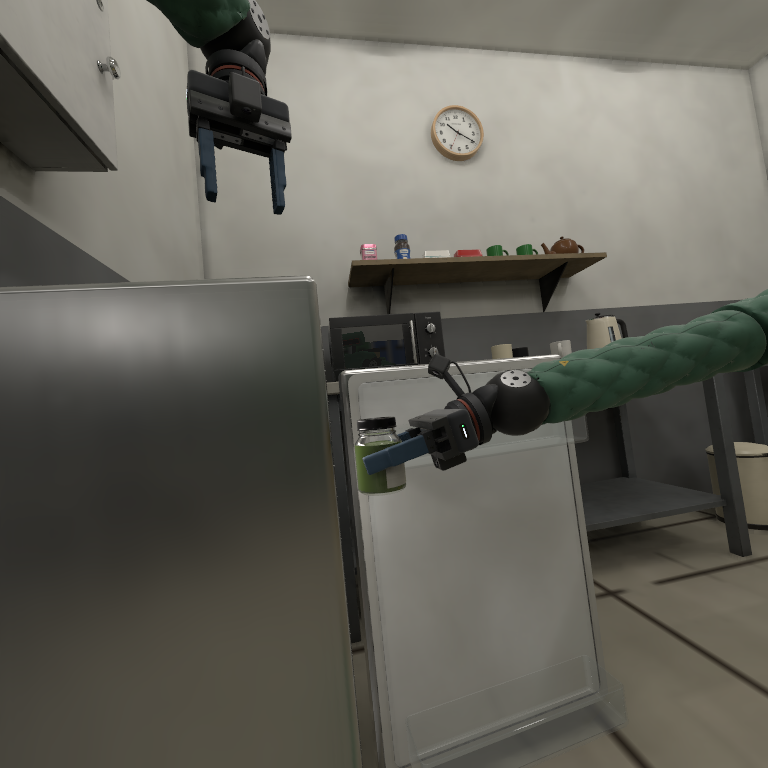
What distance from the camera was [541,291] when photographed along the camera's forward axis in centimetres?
199.7

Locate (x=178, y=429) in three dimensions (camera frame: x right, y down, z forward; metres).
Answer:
(-0.113, 0.025, 0.192)

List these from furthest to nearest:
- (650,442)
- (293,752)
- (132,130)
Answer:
(650,442) → (132,130) → (293,752)

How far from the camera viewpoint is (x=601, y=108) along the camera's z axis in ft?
7.14

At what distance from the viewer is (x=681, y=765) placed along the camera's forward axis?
27.01 inches

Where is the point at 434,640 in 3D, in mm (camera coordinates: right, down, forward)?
(102, 520, 707)

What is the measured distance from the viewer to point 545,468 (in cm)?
80.6

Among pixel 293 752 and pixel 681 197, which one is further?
pixel 681 197

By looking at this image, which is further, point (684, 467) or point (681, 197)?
point (681, 197)

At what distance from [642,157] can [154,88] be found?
2670 mm

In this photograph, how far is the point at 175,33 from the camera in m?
1.62

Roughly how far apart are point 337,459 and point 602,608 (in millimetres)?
1036

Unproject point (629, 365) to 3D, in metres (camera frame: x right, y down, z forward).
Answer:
(0.317, -0.024, 0.450)

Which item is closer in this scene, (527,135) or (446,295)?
(446,295)

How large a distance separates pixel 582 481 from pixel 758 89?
293.9 cm

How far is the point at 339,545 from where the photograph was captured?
20.4 cm

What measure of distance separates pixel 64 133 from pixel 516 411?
0.89 meters

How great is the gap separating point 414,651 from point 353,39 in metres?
2.75

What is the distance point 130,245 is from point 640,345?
1.29 meters

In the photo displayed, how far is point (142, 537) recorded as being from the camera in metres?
0.18

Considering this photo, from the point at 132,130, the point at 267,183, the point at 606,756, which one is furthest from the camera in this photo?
the point at 267,183

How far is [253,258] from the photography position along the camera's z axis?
1.75m

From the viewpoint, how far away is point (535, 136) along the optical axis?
2.08 meters
